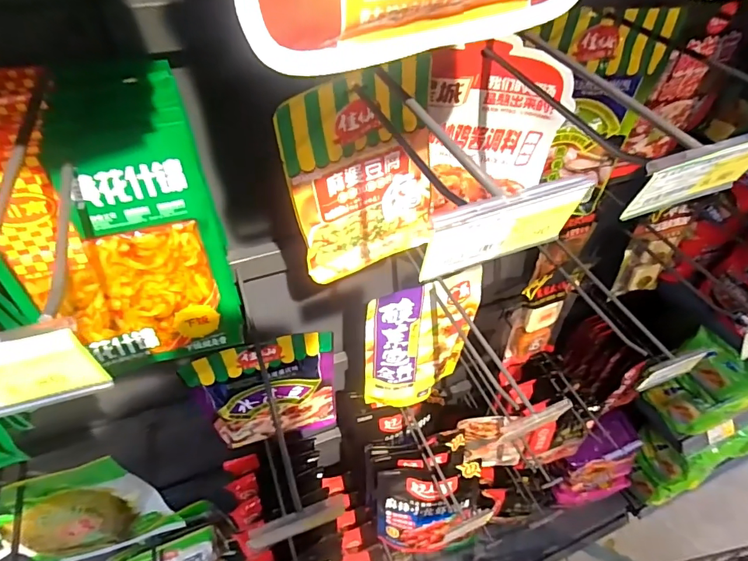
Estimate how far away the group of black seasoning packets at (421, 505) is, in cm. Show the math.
Endpoints: (375, 506), (477, 506)
True size ~ 18.4 cm
Size in pixels = 477 - 375 = 102 px
Focal length ~ 450 px
Depth = focal length * true size / size in pixels = 450 * 18.4 / 102 = 81.2 cm
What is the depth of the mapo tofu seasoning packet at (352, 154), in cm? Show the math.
Endpoints: (340, 75), (339, 280)
True size ~ 19.5 cm
Size in pixels = sqrt((340 - 339)**2 + (280 - 75)**2) = 205 px
Depth = focal length * true size / size in pixels = 450 * 19.5 / 205 = 42.8 cm
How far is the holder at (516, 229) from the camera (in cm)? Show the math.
Endpoints: (426, 248), (589, 194)
True size ~ 8.1 cm
Size in pixels = sqrt((589 - 426)**2 + (248 - 194)**2) = 172 px
Depth = focal length * true size / size in pixels = 450 * 8.1 / 172 = 21.2 cm
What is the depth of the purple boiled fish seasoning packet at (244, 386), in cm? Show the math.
Endpoints: (178, 374), (332, 341)
True size ~ 21.8 cm
Size in pixels = sqrt((332 - 178)**2 + (374 - 341)**2) = 157 px
Depth = focal length * true size / size in pixels = 450 * 21.8 / 157 = 62.5 cm
